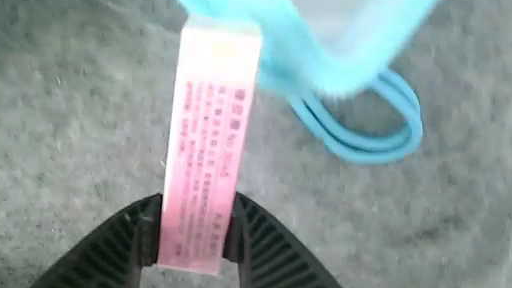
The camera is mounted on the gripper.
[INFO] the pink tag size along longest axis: 7 cm
